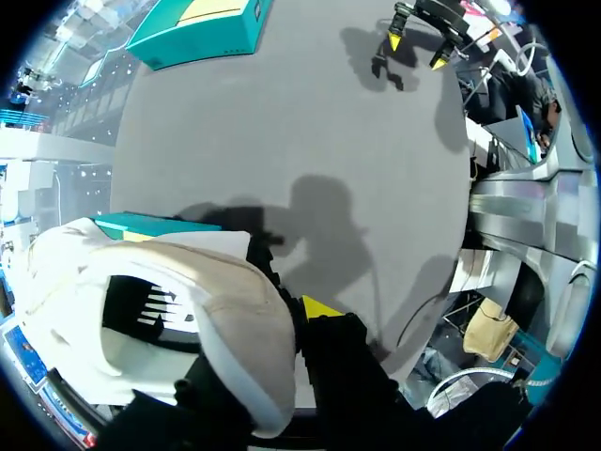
Operator: From the camera, how far is the spot at pixel column 441, row 264?
Robot: 0.411 m.
Operator: the depth at the spot at pixel column 133, row 179?
Robot: 0.361 m.
Operator: The spot at pixel column 377, row 317 from the spot at pixel column 441, row 264, distance?
Robot: 0.221 m.
